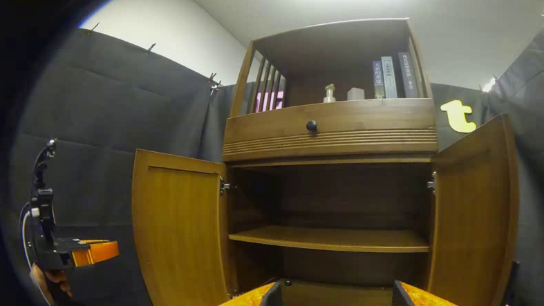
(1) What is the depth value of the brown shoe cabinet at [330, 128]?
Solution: Measured from the camera, the brown shoe cabinet at [330, 128] is 0.495m away.
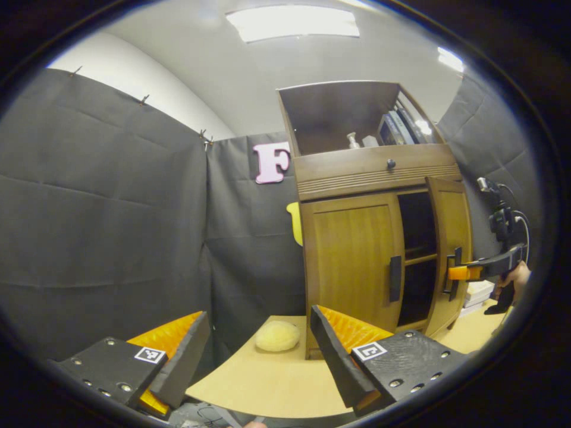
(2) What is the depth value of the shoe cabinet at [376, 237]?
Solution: Measured from the camera, the shoe cabinet at [376, 237] is 0.444m away.
